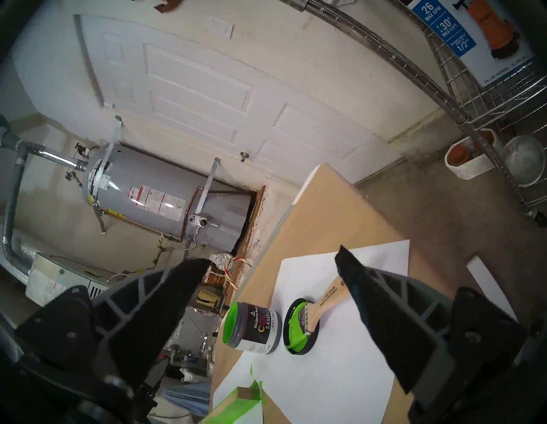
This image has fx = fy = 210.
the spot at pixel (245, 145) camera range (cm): 151.2
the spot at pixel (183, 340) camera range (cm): 146.7
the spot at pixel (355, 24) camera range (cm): 25.4
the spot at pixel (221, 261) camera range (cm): 188.5
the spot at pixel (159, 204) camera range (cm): 167.6
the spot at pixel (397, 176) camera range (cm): 122.2
